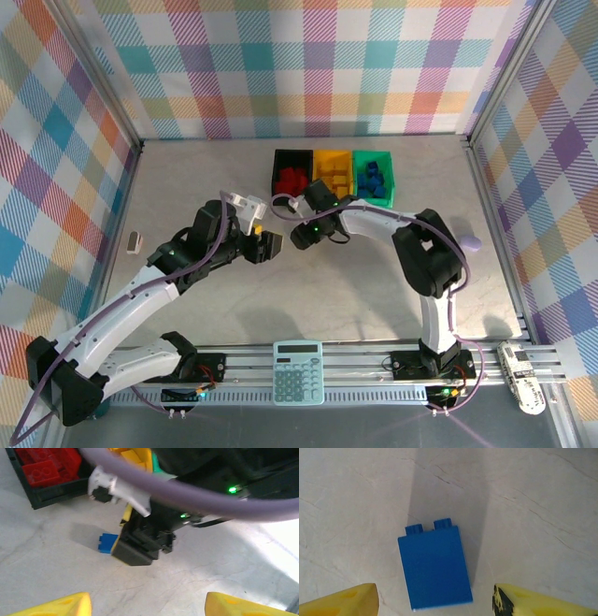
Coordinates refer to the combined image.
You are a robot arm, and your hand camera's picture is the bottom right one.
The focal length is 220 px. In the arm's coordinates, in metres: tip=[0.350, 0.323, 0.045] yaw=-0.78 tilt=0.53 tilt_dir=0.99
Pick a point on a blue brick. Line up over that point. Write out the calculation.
Blue brick: at (434, 565)
Where the gripper would land: (438, 586)
Error right in the image ≈ -0.001 m
Error up in the image ≈ 0.010 m
Image right, in the arm's axes = (cos(yaw), sin(yaw)) = (cos(-0.78), sin(-0.78)) = (0.711, -0.703)
Image up, in the arm's axes = (-sin(yaw), cos(yaw)) = (0.703, 0.711)
Move = error right × image right + error up × image up = -0.001 × (0.711, -0.703) + 0.010 × (0.703, 0.711) = (0.006, 0.008) m
New position = tip + move = (0.350, 0.323) + (0.006, 0.008) = (0.356, 0.331) m
Distance to move = √(0.006² + 0.008²) = 0.010 m
Lined up to begin with (within 0.02 m)? 0.010 < 0.02, so yes
